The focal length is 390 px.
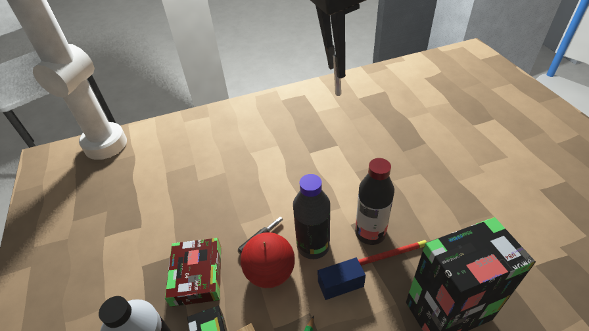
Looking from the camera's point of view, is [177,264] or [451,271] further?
[177,264]

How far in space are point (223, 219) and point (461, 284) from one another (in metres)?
0.41

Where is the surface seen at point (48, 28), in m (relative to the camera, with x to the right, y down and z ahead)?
(-0.394, -0.220, 0.630)

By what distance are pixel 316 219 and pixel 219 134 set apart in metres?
0.38

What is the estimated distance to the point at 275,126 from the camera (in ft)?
2.80

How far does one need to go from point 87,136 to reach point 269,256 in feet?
1.59

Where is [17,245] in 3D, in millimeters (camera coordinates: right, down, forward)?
(-476, 137, 674)

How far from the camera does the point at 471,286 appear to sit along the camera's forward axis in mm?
412

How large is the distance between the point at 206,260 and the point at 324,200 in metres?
0.21

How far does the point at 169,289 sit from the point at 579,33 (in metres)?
1.69

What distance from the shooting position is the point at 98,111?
0.77m

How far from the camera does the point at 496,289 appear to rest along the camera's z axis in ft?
1.46

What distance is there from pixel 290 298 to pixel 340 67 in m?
0.34

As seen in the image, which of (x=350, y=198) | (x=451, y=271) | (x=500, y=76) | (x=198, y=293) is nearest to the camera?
(x=451, y=271)

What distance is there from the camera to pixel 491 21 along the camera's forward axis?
6.535 ft

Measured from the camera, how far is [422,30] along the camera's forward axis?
2.23 meters

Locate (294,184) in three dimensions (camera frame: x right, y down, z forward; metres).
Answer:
(-0.001, 0.035, 0.734)

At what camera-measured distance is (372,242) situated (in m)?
0.63

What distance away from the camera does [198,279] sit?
0.58m

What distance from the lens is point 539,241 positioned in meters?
0.62

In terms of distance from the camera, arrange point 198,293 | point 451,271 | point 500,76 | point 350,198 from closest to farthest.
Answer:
1. point 451,271
2. point 198,293
3. point 350,198
4. point 500,76

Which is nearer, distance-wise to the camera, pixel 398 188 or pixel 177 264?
pixel 177 264
